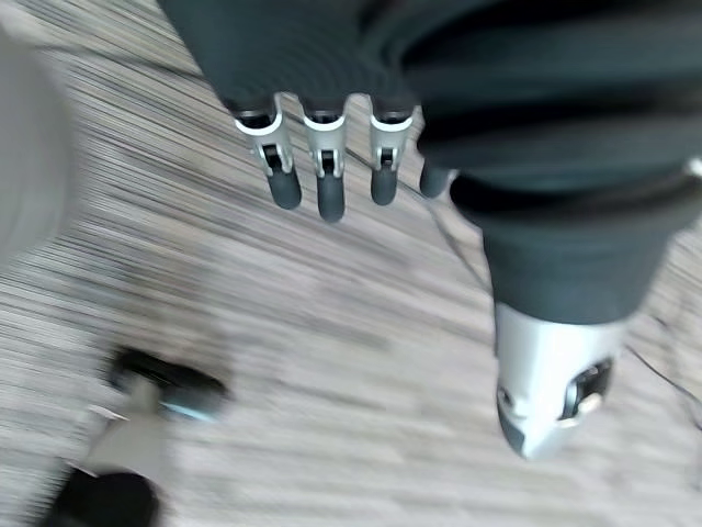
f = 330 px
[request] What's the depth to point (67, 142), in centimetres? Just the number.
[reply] 46.9
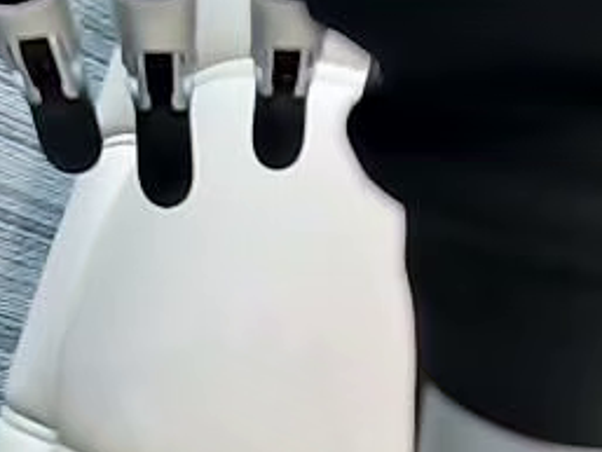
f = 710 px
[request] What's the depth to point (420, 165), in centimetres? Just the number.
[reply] 6.3
